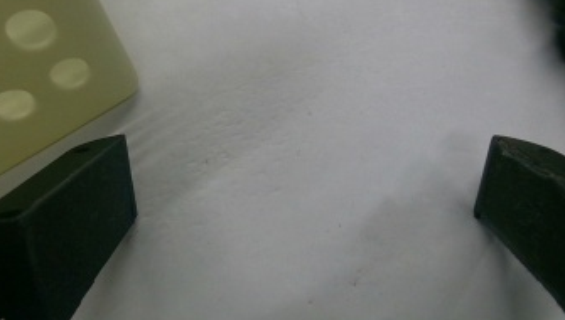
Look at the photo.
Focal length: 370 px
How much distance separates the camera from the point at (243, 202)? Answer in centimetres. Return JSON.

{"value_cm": 10.3}

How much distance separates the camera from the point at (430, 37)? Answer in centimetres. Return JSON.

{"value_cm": 12.9}

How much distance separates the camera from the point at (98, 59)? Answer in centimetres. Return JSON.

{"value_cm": 9.7}

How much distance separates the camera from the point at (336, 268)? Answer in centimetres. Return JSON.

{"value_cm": 9.5}

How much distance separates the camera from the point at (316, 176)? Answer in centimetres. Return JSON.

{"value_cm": 10.6}

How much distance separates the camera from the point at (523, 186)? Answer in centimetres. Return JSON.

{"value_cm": 7.3}

